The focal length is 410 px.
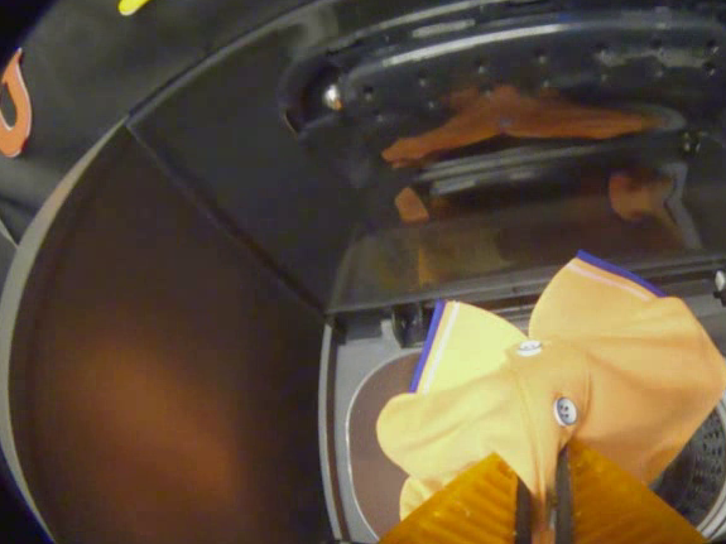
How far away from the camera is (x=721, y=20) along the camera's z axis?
71mm

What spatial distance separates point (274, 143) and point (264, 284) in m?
0.136

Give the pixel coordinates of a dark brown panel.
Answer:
[148, 380]

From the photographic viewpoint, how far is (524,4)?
9.8 centimetres

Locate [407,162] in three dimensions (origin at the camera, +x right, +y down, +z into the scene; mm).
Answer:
(16, -54, 171)

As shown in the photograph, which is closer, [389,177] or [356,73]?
[356,73]

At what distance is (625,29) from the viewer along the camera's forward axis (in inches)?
3.59

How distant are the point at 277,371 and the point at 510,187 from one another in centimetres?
22.5

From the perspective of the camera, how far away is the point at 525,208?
178 mm

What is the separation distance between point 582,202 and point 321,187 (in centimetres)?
12.6

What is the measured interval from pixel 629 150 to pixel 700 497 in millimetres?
275

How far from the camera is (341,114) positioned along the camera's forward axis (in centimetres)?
15.4

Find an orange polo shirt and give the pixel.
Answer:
[602,361]

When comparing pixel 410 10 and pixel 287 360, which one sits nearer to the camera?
pixel 410 10

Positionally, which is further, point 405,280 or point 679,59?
point 405,280

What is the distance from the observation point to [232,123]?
167 mm

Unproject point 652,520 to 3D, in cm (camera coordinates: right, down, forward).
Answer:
(6.0, 7.1, 6.2)

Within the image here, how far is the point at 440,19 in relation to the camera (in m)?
0.110

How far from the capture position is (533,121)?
136mm
